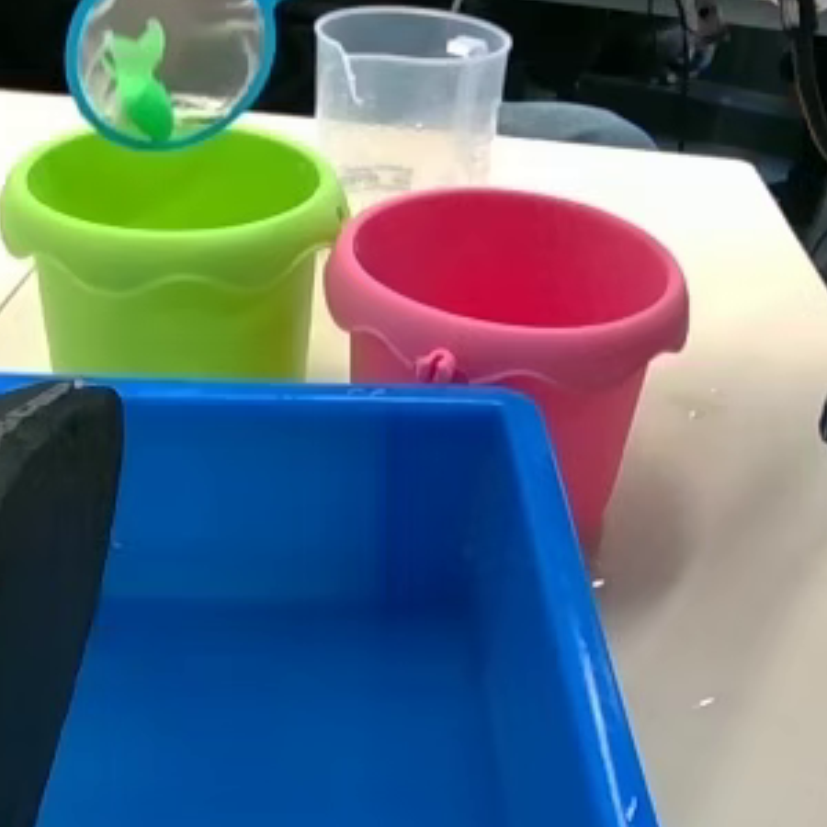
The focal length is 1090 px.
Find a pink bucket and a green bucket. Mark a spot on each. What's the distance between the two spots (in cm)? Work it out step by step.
Pink bucket: pixel (547, 299), depth ≈ 38.3 cm
Green bucket: pixel (175, 257), depth ≈ 32.9 cm
Difference across the image ≈ 11.8 cm
Depth difference = 38.3 - 32.9 = 5.4 cm
Straight-line distance = √(difference across the image² + depth difference²) = √(11.8² + 5.4²) = 13.0 cm
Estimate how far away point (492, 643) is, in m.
0.278
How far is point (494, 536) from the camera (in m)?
0.278
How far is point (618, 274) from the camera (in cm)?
36.0
